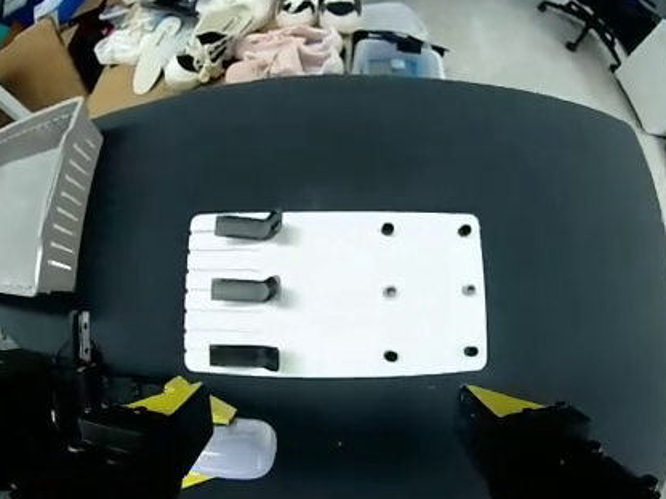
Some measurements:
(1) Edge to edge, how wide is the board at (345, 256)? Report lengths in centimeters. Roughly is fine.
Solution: 16 cm
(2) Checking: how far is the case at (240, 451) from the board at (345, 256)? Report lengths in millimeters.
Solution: 214 mm
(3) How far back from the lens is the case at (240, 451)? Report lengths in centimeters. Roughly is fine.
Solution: 14 cm
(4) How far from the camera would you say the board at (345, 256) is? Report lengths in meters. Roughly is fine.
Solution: 0.32 m
